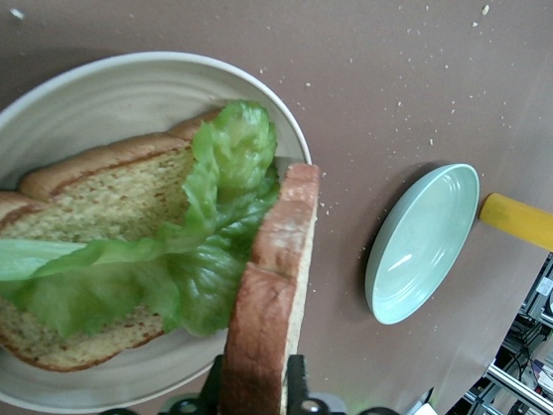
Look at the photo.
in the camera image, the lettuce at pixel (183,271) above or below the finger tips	above
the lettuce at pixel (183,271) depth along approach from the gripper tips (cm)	3.6
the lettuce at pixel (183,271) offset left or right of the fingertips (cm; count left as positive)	+4.1
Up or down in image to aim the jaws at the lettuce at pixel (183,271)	up
